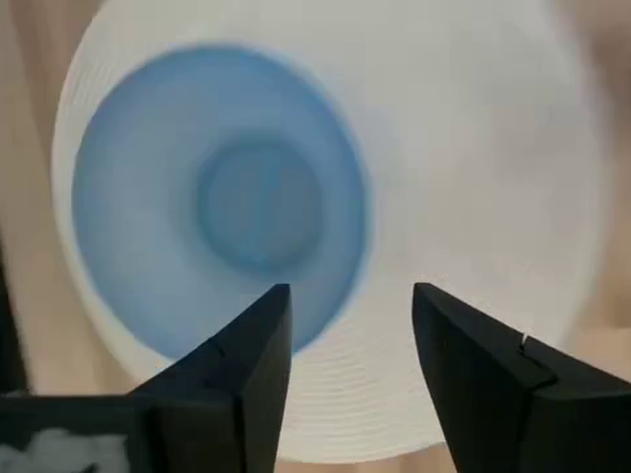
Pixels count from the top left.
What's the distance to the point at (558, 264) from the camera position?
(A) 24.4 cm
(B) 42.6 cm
A

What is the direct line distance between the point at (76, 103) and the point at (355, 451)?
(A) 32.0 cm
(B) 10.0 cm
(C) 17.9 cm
A

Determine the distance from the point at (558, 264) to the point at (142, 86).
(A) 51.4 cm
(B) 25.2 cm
B

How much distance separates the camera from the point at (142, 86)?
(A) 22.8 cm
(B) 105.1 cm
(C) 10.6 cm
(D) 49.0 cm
A

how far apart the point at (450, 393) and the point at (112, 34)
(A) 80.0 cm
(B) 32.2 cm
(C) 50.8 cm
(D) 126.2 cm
B

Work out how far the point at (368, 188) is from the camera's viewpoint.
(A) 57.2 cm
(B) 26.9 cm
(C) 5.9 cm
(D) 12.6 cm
B

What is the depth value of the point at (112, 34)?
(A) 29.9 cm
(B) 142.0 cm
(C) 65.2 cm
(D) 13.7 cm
A

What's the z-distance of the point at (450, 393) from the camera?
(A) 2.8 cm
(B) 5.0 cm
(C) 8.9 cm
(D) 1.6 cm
C

